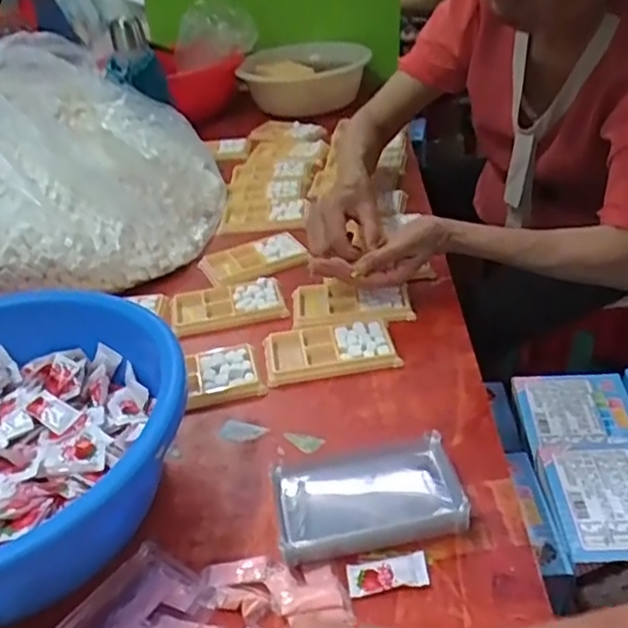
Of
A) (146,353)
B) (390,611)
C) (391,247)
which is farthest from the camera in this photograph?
(391,247)

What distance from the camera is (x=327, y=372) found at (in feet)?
2.179

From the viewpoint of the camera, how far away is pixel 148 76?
3.900ft

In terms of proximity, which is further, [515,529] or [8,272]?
[8,272]

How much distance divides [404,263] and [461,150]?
56.76 inches

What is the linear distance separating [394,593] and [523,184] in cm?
61.6

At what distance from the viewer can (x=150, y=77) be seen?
1.191 m

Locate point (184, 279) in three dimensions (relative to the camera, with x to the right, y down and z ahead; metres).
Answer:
(-0.176, -0.047, 0.884)

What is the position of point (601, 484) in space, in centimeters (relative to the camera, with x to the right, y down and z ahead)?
(28.4, 16.9, 64.1)

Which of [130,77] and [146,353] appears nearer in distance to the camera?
[146,353]

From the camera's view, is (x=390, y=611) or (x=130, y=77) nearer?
(x=390, y=611)

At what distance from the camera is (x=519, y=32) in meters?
0.764

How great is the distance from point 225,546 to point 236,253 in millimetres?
457

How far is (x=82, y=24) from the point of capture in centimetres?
177.0

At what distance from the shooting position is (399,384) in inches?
25.18

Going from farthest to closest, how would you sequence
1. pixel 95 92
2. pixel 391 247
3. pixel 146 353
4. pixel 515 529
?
1. pixel 95 92
2. pixel 391 247
3. pixel 146 353
4. pixel 515 529

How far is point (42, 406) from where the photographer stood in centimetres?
56.9

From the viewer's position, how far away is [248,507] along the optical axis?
1.762ft

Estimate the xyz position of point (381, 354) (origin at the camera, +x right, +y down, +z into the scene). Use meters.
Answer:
(0.070, 0.042, 0.671)

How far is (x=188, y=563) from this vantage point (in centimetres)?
49.9

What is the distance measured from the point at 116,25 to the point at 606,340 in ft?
4.146

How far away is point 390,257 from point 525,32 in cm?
31.4

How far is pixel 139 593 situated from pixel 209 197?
2.209ft
